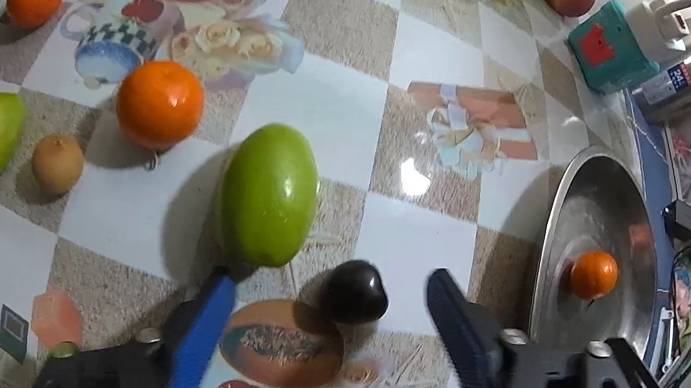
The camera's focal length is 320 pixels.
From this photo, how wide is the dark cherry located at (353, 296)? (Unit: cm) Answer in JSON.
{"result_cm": 2.5}
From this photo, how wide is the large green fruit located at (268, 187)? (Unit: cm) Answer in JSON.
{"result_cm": 3.3}
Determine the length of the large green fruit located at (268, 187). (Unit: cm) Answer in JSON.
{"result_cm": 5.0}
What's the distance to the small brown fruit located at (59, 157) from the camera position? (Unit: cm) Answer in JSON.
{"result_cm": 9.3}
